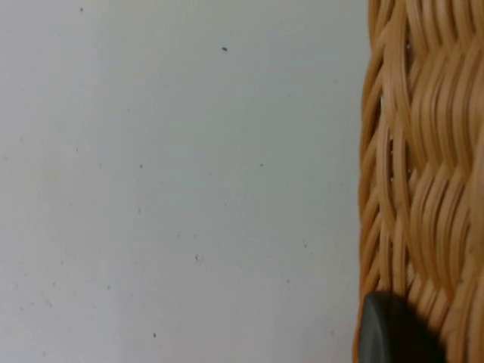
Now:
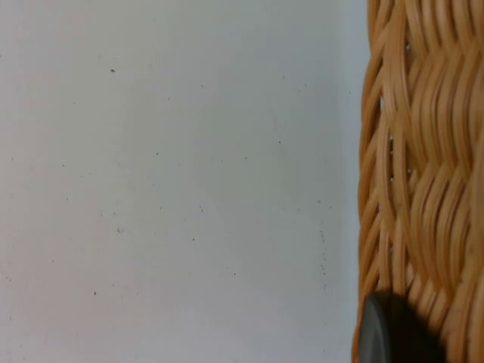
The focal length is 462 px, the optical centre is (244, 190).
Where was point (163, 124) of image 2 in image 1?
[282, 125]
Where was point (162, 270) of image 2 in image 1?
[252, 318]
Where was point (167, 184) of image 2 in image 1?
[275, 206]
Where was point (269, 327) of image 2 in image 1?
out of view
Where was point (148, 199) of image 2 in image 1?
[248, 221]
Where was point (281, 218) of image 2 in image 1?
hidden
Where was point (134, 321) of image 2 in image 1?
out of view
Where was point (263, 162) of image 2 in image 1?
hidden
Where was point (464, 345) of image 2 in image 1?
on the gripper
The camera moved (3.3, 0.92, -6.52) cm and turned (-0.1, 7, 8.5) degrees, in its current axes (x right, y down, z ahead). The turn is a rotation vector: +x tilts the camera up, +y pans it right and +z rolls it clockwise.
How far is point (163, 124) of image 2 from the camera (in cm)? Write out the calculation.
Match in image 1: (282, 125)
Lens distortion: small
Without the rotation = (282, 125) rotated by (0.1, -7, -8.5) degrees = (216, 124)
Parallax in x = 216 - 163 = 53 px
Pixels from centre = 216 - 244 = -28 px
Depth = (focal length × move right - pixels from centre × move ahead) / parallax = (462 × 3.3 - (-28) × (-6.52)) / 53 = (1524.6 - 182.56) / 53 = 1342.04 / 53 = 25.3 cm
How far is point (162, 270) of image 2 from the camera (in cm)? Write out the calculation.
Match in image 1: (252, 318)
Lens distortion: small
Without the rotation = (252, 318) rotated by (0.1, -7, -8.5) degrees = (214, 319)
Parallax in x = 214 - 162 = 52 px
Pixels from centre = 214 - 244 = -30 px
Depth = (focal length × move right - pixels from centre × move ahead) / parallax = (462 × 3.3 - (-30) × (-6.52)) / 52 = (1524.6 - 195.6) / 52 = 1329 / 52 = 25.6 cm
